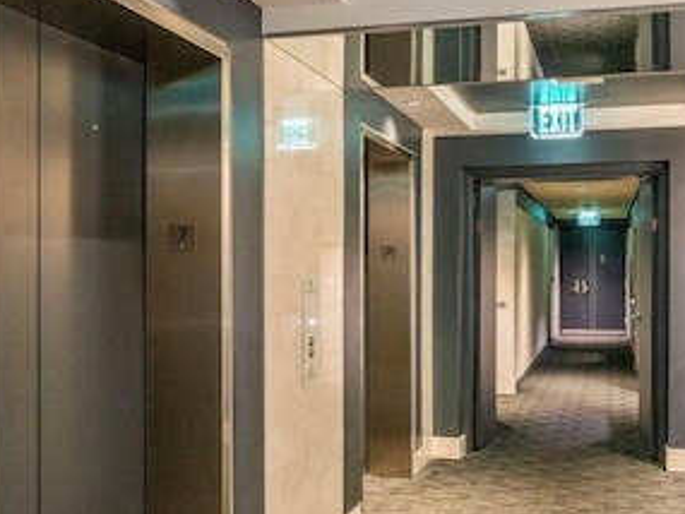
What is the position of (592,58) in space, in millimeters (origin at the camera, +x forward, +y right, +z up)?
(3355, 1050, 827)

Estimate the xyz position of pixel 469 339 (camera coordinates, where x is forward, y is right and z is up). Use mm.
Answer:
(6571, 1050, -679)

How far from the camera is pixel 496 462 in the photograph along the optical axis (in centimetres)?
641

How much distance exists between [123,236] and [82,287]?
30cm

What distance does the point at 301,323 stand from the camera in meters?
3.91

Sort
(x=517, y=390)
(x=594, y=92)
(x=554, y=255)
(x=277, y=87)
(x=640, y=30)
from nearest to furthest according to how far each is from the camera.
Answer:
1. (x=640, y=30)
2. (x=277, y=87)
3. (x=594, y=92)
4. (x=517, y=390)
5. (x=554, y=255)

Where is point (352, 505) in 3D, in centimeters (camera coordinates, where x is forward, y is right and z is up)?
(468, 7, -144)

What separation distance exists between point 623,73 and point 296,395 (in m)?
2.06

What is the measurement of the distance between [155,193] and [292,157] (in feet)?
2.63

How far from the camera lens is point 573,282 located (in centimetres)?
1910

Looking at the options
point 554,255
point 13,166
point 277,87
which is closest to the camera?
point 13,166

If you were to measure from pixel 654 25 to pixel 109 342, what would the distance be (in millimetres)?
2359

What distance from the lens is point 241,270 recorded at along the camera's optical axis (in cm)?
330

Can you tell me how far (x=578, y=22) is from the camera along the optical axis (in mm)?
3120

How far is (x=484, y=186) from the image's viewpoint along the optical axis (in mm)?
7018

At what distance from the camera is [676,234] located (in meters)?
6.08

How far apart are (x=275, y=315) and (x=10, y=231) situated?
51.6 inches

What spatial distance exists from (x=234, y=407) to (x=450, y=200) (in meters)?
3.80

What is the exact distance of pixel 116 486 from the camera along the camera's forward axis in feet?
10.1

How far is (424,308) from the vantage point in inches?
257

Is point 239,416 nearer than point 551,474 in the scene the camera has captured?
Yes

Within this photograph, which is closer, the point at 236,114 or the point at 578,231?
the point at 236,114

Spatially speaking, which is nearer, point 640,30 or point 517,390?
point 640,30
